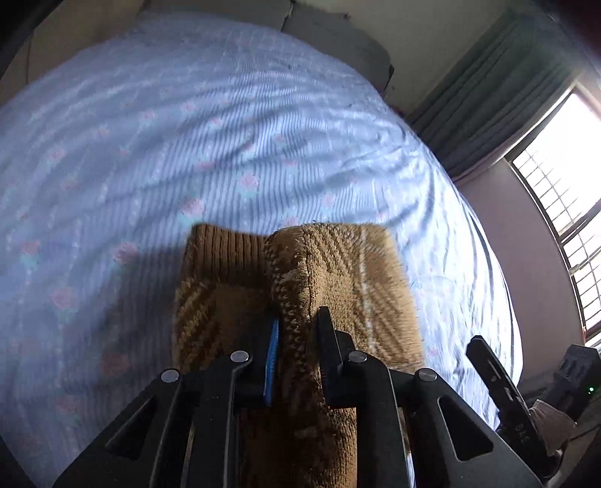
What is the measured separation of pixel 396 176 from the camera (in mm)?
461

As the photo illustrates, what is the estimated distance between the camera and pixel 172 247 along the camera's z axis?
0.554 ft

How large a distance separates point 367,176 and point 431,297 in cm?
23.1

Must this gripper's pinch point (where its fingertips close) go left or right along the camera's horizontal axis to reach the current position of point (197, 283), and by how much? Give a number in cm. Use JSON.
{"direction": "left", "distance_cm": 6.1}

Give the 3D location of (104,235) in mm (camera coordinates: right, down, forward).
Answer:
(-161, -17, 142)

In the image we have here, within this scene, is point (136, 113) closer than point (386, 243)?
No

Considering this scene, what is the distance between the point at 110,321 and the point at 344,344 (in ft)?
0.523

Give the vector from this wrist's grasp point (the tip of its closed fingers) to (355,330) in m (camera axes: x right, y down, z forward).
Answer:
(0.037, 0.013, 0.008)

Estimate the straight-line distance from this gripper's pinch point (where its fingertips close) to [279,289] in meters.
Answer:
0.019

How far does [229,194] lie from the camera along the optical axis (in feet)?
0.714

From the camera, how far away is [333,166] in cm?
33.8

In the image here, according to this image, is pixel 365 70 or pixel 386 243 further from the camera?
pixel 365 70

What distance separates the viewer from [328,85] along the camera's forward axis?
0.696 metres

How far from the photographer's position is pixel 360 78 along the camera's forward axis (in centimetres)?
106.8

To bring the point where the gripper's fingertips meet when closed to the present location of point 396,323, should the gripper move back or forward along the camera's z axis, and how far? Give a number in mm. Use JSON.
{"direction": "forward", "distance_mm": 22}

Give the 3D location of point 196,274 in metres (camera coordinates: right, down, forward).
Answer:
(-0.063, 0.012, 0.134)

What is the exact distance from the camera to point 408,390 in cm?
6.6

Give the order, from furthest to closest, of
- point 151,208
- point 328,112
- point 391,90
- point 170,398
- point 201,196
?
point 391,90
point 328,112
point 201,196
point 151,208
point 170,398

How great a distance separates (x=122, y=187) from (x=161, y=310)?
128mm

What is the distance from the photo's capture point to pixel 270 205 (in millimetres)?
236

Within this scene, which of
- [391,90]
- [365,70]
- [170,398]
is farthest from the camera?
[391,90]

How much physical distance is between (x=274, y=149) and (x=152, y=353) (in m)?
0.282

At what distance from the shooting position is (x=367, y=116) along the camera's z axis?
2.182 ft

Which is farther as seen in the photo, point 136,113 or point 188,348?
point 136,113

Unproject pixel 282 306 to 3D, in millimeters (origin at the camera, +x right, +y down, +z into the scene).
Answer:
(-8, 29, 128)

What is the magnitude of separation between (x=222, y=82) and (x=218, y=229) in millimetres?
400

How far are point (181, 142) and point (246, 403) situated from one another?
276mm
